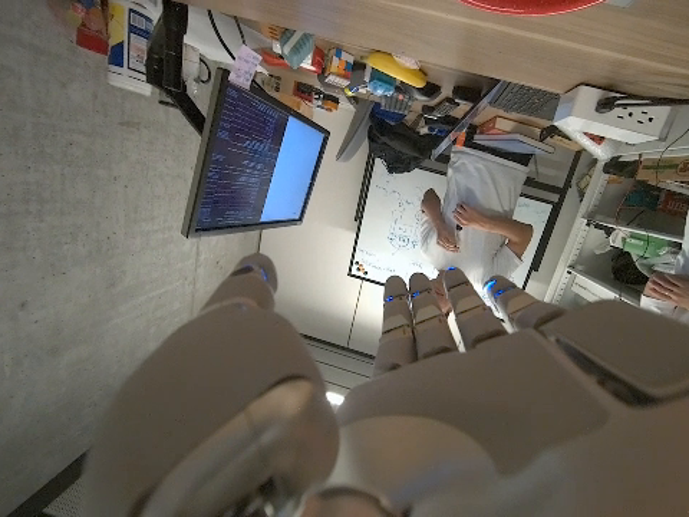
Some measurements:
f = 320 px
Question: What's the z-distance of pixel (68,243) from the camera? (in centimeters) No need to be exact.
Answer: ~120cm.

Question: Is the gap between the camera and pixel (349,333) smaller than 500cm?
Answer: Yes.

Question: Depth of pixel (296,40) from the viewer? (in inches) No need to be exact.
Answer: ~28in.

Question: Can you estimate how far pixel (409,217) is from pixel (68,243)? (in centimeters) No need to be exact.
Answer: ~167cm.

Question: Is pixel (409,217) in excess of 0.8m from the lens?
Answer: Yes.

